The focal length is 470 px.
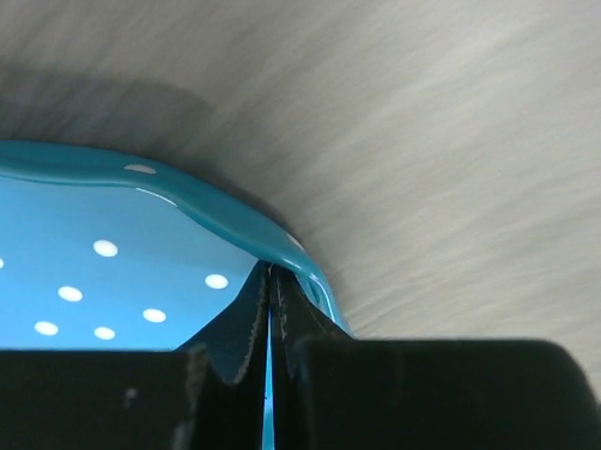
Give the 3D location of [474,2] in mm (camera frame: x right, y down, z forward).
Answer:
(38, -49, 102)

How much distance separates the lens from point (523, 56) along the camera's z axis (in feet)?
0.363

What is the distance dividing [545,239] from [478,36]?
0.256 ft

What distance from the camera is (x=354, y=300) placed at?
0.179 meters

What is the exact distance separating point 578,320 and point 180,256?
0.154m

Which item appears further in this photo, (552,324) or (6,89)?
(552,324)

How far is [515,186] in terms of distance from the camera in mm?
139

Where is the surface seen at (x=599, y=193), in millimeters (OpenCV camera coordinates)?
(88, -9, 141)

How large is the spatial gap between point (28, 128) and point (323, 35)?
8.5cm

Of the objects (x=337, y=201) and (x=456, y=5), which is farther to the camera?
(x=337, y=201)

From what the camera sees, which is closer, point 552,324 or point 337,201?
point 337,201

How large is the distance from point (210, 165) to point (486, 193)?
0.269ft

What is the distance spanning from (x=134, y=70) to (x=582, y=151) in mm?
121

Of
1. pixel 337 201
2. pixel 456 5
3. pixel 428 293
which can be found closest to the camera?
pixel 456 5

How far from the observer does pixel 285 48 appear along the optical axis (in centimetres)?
10.9

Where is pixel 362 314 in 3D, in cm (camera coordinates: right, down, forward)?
(2.4, 3.5, 18.6)

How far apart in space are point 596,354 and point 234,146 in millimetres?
181

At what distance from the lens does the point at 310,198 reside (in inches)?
5.62

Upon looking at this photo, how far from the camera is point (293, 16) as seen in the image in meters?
0.104

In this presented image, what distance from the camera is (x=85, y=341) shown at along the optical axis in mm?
187

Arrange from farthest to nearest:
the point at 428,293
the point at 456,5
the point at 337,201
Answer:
the point at 428,293 → the point at 337,201 → the point at 456,5

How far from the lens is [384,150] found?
0.130 m

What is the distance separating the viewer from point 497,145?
129 mm
